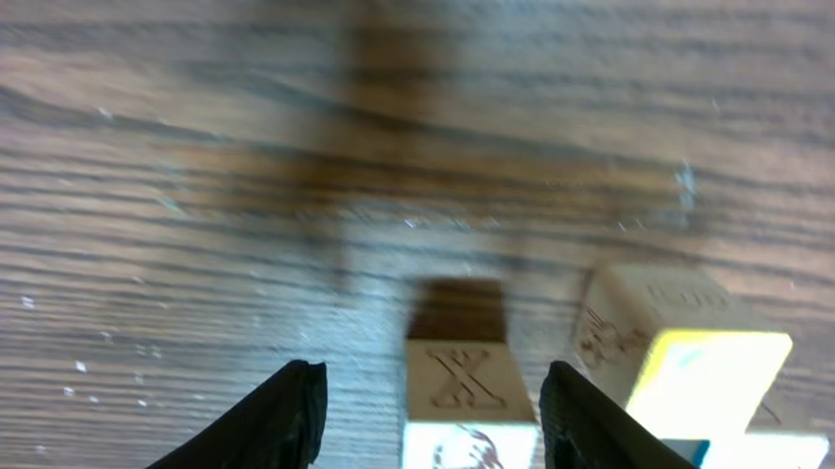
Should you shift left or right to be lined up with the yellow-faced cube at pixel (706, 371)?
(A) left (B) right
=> (B) right
